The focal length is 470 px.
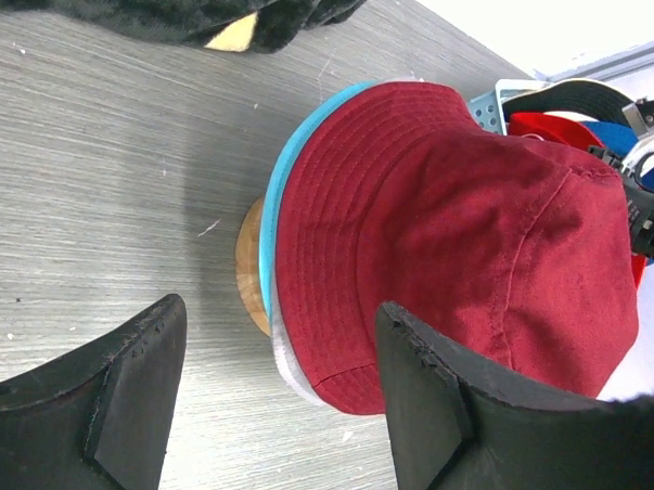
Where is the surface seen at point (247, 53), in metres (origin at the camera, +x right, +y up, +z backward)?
(-0.072, 0.172, -0.418)

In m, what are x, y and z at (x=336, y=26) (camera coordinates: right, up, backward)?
(0.009, 0.231, -0.499)

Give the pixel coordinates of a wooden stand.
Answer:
(251, 266)

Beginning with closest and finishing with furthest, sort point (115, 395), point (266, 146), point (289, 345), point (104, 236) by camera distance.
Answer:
point (115, 395) → point (289, 345) → point (104, 236) → point (266, 146)

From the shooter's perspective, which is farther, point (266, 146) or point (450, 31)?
point (450, 31)

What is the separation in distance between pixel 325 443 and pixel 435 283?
0.265 m

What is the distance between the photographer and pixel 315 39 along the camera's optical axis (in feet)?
1.562

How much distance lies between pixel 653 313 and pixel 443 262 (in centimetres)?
69.2

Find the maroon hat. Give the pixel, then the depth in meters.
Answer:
[454,217], 0.236 meters

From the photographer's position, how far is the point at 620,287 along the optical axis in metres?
0.257

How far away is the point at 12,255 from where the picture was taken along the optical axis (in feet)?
0.914

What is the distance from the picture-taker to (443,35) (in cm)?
63.2

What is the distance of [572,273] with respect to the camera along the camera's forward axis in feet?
0.762

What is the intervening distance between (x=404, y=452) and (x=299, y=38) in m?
0.433

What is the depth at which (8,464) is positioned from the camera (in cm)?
5.2

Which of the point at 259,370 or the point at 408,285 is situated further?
the point at 259,370

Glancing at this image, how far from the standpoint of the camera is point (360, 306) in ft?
0.883

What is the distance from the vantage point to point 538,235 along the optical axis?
22.2 centimetres

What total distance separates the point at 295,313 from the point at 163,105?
7.92 inches
